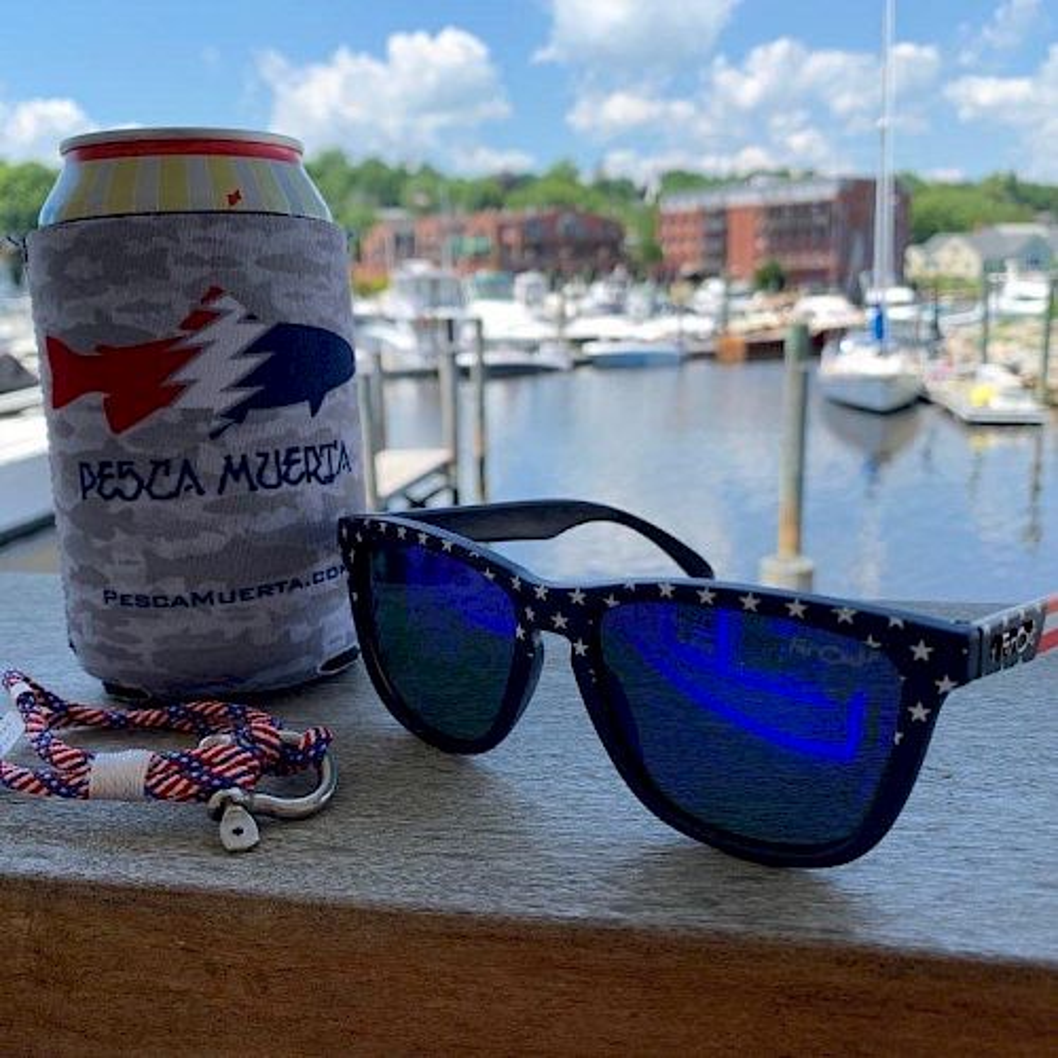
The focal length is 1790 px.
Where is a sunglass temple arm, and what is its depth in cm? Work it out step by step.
Location: (553, 525)
Opposite edges: (403, 515), (712, 568)
Span in the image = √((712 - 403)² + (568 - 515)²) = 314 px
Real span ≈ 7.2 cm
Depth = focal length · real span / span in the image = 1790 · 7.2 / 314 = 41.0 cm
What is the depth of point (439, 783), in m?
0.350
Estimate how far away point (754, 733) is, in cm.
31.7
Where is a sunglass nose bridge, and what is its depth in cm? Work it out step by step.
Location: (557, 612)
Opposite edges: (527, 595), (587, 629)
Span in the image = √((587 - 527)² + (629 - 595)²) = 69 px
Real span ≈ 1.3 cm
Depth = focal length · real span / span in the image = 1790 · 1.3 / 69 = 33.7 cm
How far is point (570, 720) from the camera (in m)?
0.377
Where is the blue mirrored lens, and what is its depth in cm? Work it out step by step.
Location: (754, 718)
Opposite edges: (602, 640), (879, 779)
Span in the image = √((879 - 602)² + (779 - 640)²) = 310 px
Real span ≈ 5.5 cm
Depth = focal length · real span / span in the image = 1790 · 5.5 / 310 = 31.8 cm
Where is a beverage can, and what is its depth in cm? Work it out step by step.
Location: (197, 409)
Opposite edges: (176, 130), (219, 692)
Span in the image = √((219 - 176)² + (692 - 130)²) = 564 px
Real span ≈ 11.4 cm
Depth = focal length · real span / span in the image = 1790 · 11.4 / 564 = 36.2 cm
